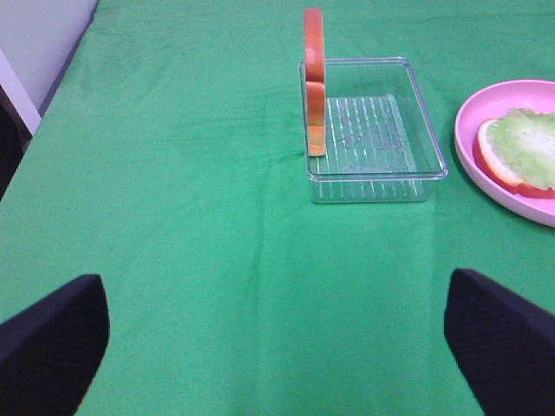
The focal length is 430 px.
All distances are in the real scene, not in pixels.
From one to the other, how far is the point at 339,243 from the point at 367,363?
114 millimetres

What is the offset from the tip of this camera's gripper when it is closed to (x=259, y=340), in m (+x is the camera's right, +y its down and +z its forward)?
(-0.013, 0.095, 0.239)

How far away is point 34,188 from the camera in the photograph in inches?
18.56

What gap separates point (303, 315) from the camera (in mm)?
372

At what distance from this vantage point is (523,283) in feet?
1.266

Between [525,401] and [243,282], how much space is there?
0.318 metres

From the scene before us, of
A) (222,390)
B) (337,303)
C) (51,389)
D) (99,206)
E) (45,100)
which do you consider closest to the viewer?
(51,389)

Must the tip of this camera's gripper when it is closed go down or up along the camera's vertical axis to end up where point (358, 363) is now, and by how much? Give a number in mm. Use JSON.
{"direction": "down", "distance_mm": 109}

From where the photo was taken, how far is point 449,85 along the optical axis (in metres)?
0.567

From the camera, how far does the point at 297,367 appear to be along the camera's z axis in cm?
34.6

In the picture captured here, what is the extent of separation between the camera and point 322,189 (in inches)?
17.29

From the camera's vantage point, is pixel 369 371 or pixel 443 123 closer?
pixel 369 371

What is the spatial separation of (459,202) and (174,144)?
32.4cm

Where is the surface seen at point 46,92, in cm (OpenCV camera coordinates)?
(-33.4, -14.1, 62.8)

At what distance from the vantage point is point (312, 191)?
1.447 ft

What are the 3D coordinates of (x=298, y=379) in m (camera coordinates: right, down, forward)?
(0.018, 0.150, 0.340)

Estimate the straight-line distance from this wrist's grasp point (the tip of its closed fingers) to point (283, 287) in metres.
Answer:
0.275

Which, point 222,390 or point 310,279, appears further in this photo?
point 310,279

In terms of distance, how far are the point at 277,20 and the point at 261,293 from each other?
1.538ft

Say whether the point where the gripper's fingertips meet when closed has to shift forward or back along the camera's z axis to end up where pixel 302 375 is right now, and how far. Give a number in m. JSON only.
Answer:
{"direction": "forward", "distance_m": 0.220}

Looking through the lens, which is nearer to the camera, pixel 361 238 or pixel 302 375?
pixel 302 375

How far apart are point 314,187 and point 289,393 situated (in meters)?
0.193

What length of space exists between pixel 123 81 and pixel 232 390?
434 mm

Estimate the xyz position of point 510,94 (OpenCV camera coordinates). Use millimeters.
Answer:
(281, -113, 518)

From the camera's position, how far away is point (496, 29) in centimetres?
65.1

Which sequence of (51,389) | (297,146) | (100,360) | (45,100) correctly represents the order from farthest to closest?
(45,100) > (297,146) > (100,360) > (51,389)

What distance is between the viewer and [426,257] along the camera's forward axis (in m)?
0.405
